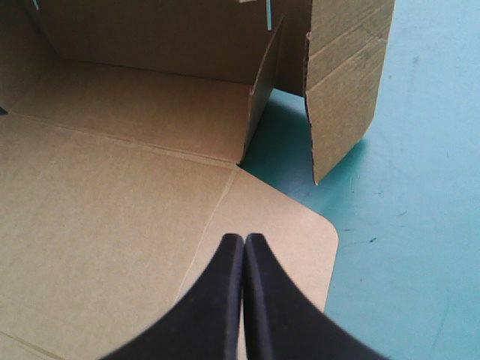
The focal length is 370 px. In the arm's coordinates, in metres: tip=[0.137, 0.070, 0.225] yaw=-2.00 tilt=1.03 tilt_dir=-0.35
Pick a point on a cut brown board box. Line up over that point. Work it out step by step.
Cut brown board box: at (133, 101)
Going straight down, the gripper lands at: (269, 354)
Error right in the image ~ -0.133 m
Error up in the image ~ 0.239 m
Image right, in the arm's axes = (cos(yaw), sin(yaw)) = (cos(-2.00), sin(-2.00)) = (-0.416, -0.909)
Image up, in the arm's axes = (-sin(yaw), cos(yaw)) = (0.909, -0.416)
Move = error right * image right + error up * image up = -0.133 * (-0.416, -0.909) + 0.239 * (0.909, -0.416) = (0.273, 0.021) m
Target = tip + move = (0.137, 0.070) + (0.273, 0.021) = (0.410, 0.091) m
Distance to move = sqrt(0.273**2 + 0.021**2) = 0.274 m
Lined up already (within 0.02 m)? 0.274 >= 0.02, so no
